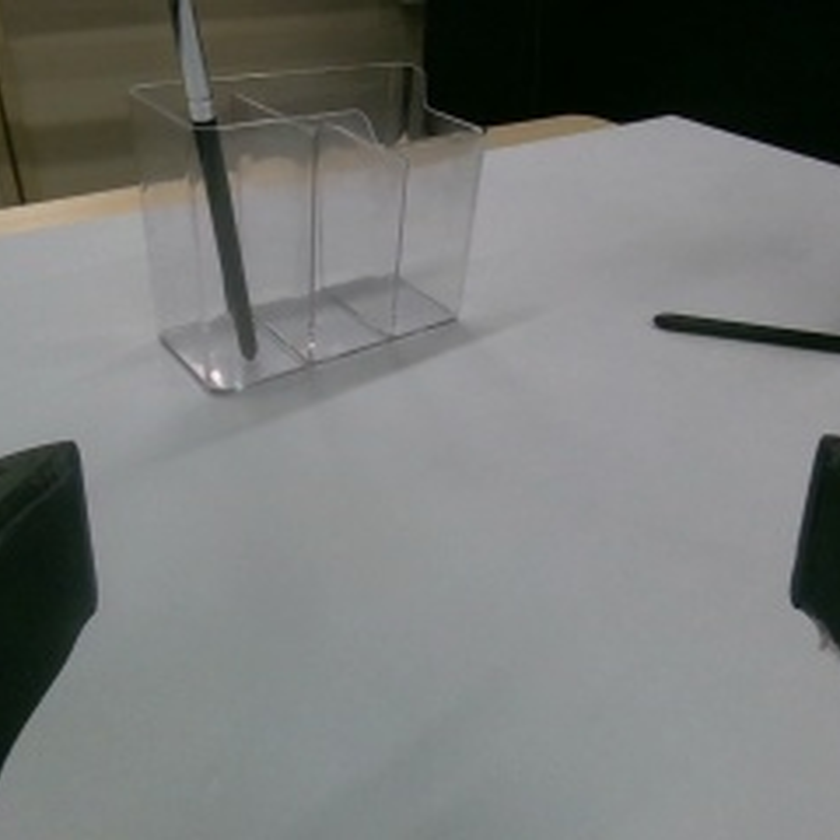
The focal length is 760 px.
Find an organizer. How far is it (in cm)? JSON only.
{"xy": [355, 166], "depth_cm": 27.1}
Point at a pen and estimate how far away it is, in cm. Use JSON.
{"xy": [782, 337], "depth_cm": 34.9}
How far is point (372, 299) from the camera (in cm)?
31.1
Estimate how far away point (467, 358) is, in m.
0.33
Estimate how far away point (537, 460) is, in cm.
27.2
